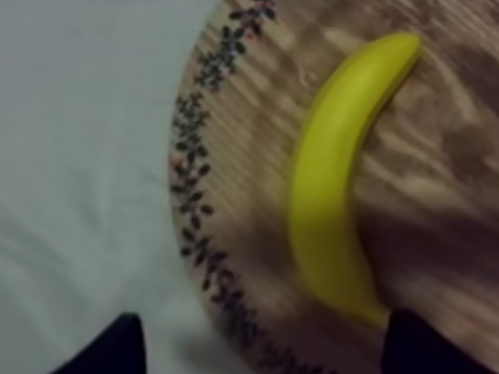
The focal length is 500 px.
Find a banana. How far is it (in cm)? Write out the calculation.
Location: (342, 190)
Opposite edges: (333, 307), (363, 46)
Span in pixels = sqrt((363 - 333)**2 + (307 - 46)**2) = 263 px
Real span ~ 15.0 cm
Depth = focal length * real span / span in pixels = 500 * 15.0 / 263 = 28.5 cm
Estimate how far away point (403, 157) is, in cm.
27.4
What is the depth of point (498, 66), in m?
0.245
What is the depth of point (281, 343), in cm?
30.8
